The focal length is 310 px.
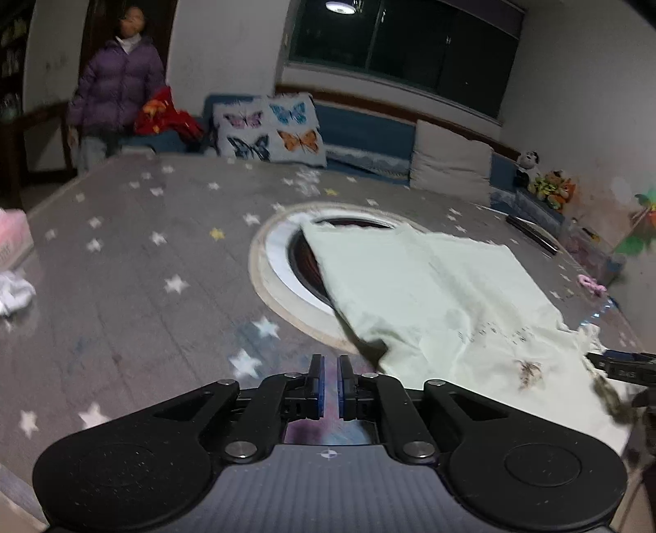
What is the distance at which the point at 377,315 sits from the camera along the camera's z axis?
11.99 inches

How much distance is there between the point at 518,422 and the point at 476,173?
2.124 meters

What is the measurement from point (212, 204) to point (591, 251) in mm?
1765

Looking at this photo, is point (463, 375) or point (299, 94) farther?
point (299, 94)

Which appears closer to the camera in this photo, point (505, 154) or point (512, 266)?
point (512, 266)

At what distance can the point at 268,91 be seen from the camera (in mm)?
1701

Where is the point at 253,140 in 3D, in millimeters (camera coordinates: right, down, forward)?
(-411, -780, 1450)

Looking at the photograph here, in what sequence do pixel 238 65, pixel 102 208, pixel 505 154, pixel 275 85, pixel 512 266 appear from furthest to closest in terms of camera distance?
pixel 505 154 → pixel 275 85 → pixel 238 65 → pixel 512 266 → pixel 102 208

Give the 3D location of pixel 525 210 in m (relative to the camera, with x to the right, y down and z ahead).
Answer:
(1.390, -0.554, 1.826)

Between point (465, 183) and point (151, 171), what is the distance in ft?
6.049

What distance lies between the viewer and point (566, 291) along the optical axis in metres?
0.459

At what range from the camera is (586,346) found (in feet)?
1.043

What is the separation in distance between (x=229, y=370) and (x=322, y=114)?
1850mm

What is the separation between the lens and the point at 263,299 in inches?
11.55

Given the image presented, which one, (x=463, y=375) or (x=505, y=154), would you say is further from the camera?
(x=505, y=154)

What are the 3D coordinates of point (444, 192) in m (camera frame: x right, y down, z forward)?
(0.719, -0.610, 1.783)

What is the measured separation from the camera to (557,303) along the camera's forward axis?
415 millimetres

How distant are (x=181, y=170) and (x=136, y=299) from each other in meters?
0.377

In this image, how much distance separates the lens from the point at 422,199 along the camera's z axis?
0.630 m

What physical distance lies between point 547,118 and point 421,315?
2574 millimetres

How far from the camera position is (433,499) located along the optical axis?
0.044 m

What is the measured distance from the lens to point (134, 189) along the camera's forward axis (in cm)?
43.1

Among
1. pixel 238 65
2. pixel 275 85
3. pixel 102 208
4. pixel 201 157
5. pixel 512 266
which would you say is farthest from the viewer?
pixel 275 85
